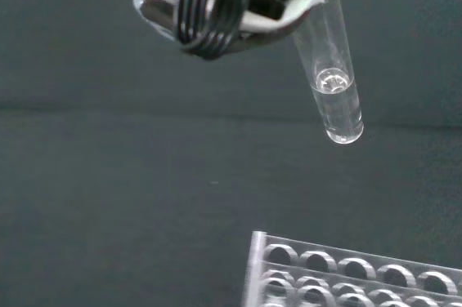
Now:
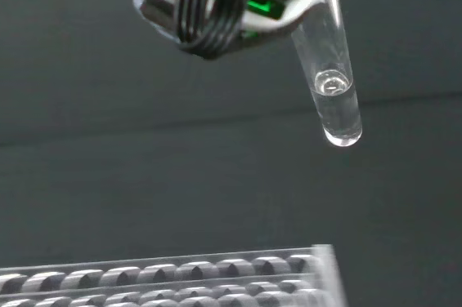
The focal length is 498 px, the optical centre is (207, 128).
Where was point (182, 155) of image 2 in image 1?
[452, 162]
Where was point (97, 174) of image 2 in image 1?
[359, 165]
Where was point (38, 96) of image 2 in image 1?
[296, 77]
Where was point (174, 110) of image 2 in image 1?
[441, 112]
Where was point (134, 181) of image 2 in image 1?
[399, 180]
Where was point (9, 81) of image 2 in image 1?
[268, 58]
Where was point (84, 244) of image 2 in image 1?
[349, 233]
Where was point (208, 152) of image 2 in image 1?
out of view
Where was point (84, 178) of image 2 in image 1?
[346, 166]
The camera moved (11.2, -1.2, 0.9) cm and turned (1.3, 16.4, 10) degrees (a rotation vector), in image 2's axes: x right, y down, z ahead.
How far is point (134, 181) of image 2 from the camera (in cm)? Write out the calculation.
Match in image 1: (399, 180)
Lens distortion: small
Without the rotation = (399, 180) rotated by (-1.3, -16.4, -10) degrees = (255, 168)
Disparity in x = 255 - 134 = 121 px
Pixels from centre = 255 - 207 = 48 px
Depth = (focal length * move right - pixels from centre * move ahead) / disparity = (498 * 11.2 - 48 * 0.9) / 121 = (5577.6 - 43.2) / 121 = 5534.4 / 121 = 45.7 cm
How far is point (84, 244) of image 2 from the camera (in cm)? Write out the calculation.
Match in image 1: (349, 233)
Lens distortion: small
Without the rotation = (349, 233) rotated by (-1.3, -16.4, -10) degrees = (220, 227)
Disparity in x = 220 - 84 = 136 px
Pixels from centre = 220 - 207 = 13 px
Depth = (focal length * move right - pixels from centre * move ahead) / disparity = (498 * 11.2 - 13 * 0.9) / 136 = (5577.6 - 11.7) / 136 = 5565.9 / 136 = 40.9 cm
